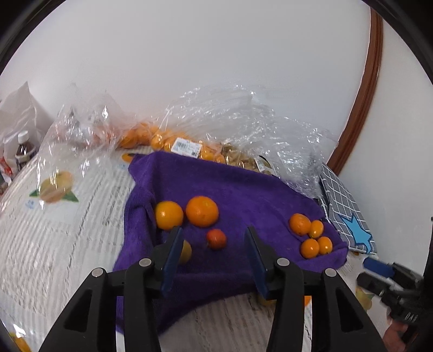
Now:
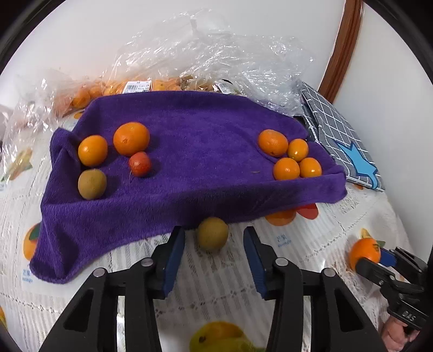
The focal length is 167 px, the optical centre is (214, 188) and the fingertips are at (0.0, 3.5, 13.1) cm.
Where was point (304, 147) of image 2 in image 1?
[320, 227]
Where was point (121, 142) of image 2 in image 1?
[196, 215]
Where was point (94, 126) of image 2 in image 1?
[157, 185]
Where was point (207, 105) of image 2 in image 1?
[249, 182]
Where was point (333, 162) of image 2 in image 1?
[340, 239]
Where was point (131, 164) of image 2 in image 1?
[211, 238]
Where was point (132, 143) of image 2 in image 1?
[208, 218]
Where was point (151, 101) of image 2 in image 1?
[206, 171]
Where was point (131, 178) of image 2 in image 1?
[206, 248]
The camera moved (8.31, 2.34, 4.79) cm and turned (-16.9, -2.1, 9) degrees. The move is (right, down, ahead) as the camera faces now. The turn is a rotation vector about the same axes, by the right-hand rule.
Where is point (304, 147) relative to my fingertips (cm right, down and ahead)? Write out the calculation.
Match in image 1: (320, 227)
Lens distortion: too large to triangulate
Depth ≈ 20.8 cm
Right of the camera ≈ 12.9 cm
Down from the camera ≈ -5.8 cm
From the fingertips = (right, down, depth) - fingertips = (12.9, -5.8, 20.8) - (0.0, 3.5, 13.1) = (12.9, -9.3, 7.7) cm
Between the fingers? no
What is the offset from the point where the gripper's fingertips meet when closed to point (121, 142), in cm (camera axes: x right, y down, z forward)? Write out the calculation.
Match in image 1: (196, 215)
Lens distortion: too large to triangulate
Depth ≈ 14.6 cm
Right of the camera ≈ -9.5 cm
Down from the camera ≈ -4.7 cm
From the fingertips = (right, down, depth) - fingertips = (-9.5, -4.7, 14.6) - (0.0, 3.5, 13.1) = (-9.5, -8.2, 1.5) cm
Between the fingers? no
